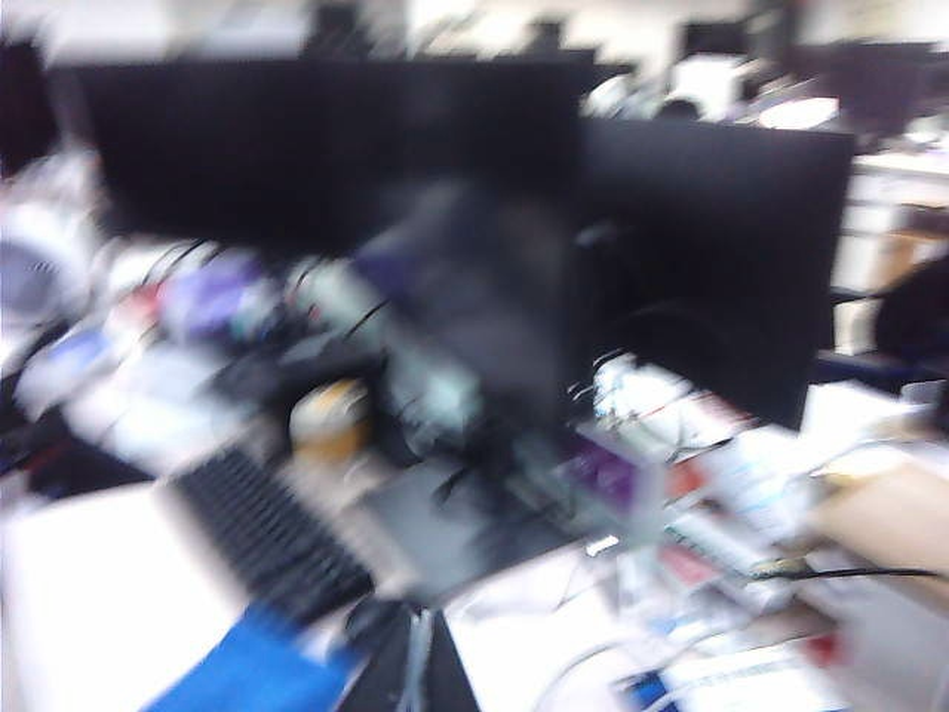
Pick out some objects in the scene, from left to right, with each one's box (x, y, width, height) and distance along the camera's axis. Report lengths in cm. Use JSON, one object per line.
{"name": "black computer monitor", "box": [53, 59, 527, 195], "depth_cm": 60.6}
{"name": "blue cloth", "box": [145, 608, 206, 104], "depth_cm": 66.7}
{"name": "purple object", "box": [162, 254, 99, 87], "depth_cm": 124.7}
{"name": "black keyboard", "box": [175, 449, 199, 175], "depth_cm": 77.9}
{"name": "black computer mouse", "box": [343, 598, 66, 55], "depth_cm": 69.6}
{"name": "purple object", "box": [568, 433, 71, 80], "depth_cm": 78.5}
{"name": "black computer monitor", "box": [581, 119, 272, 308], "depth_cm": 73.9}
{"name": "black computer monitor", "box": [679, 21, 70, 38], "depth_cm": 319.1}
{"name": "cardboard box", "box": [810, 460, 139, 151], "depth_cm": 65.9}

